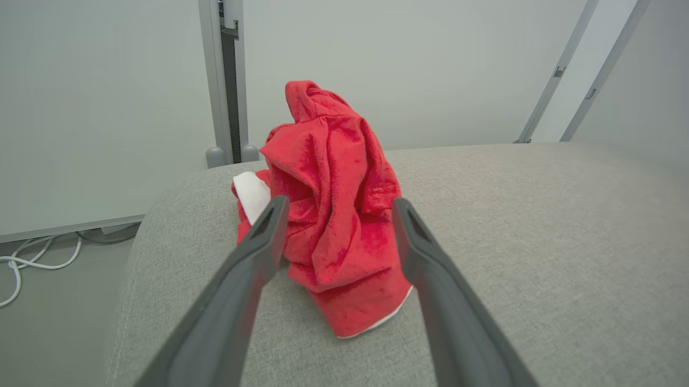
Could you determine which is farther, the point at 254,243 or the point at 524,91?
the point at 524,91

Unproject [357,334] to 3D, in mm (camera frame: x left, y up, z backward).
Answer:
(-10, -91, -168)

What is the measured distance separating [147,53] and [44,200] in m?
0.382

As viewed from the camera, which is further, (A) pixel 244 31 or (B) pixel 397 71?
(B) pixel 397 71

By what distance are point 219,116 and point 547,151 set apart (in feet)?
2.187

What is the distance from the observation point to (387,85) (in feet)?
2.257

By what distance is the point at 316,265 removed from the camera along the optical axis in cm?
14.4

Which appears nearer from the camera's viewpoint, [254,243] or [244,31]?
[254,243]

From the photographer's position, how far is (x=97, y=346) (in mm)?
453

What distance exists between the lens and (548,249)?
249 millimetres

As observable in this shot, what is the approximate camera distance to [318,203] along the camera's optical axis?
0.526 feet

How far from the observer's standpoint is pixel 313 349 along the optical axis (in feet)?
0.523

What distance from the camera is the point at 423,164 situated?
37.7cm

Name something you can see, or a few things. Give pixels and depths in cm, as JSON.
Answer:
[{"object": "crumpled red garment", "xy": [328, 160], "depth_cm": 16.2}, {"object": "grey seat", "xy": [538, 242], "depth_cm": 25.6}]

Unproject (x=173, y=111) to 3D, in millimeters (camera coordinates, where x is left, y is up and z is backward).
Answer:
(342, 164, -529)

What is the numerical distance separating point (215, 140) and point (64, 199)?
0.332 metres

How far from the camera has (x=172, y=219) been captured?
0.263 metres

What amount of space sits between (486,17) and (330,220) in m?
0.819
